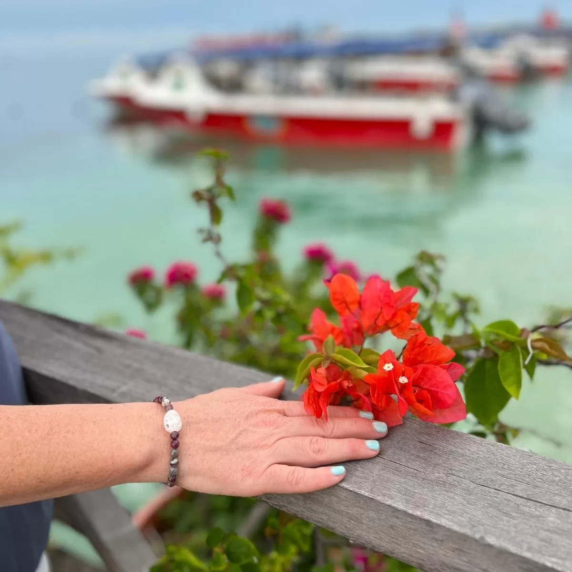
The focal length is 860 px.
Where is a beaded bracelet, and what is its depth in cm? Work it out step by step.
Pixel: (173, 432)
Edge pixels: (166, 397), (174, 484)
Apparent span = √((174 - 166)² + (484 - 397)²) = 87 px
True span ≈ 6.2 cm
Distance from the camera = focal length × true span / apparent span = 860 × 6.2 / 87 = 61.3 cm
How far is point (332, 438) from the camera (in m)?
0.611
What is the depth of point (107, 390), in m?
0.640
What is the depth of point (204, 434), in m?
0.611
